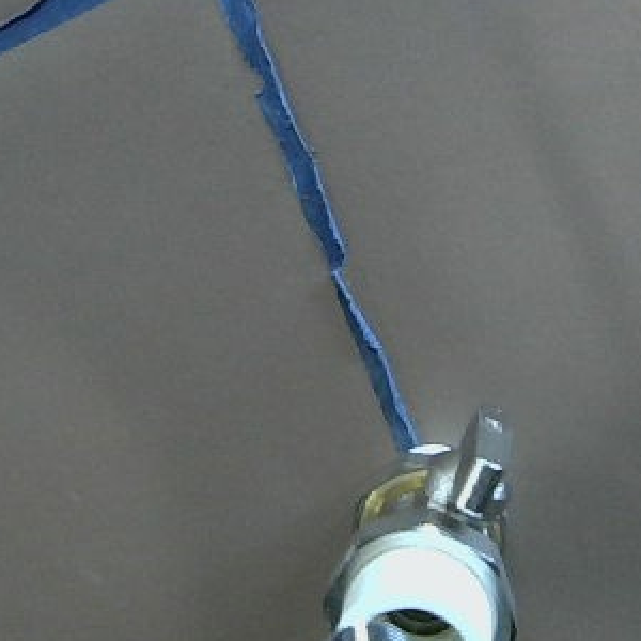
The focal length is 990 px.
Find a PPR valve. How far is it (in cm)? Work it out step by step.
Pixel: (421, 569)
Opposite edges: (338, 572), (504, 569)
Size in the image = √((504 - 338)² + (572 - 569)²) = 166 px
Actual size ≈ 3.6 cm
Distance from the camera = focal length × actual size / size in the image = 990 × 3.6 / 166 = 21.5 cm
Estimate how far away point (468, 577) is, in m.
0.202
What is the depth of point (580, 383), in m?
0.281
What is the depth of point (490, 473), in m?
0.215
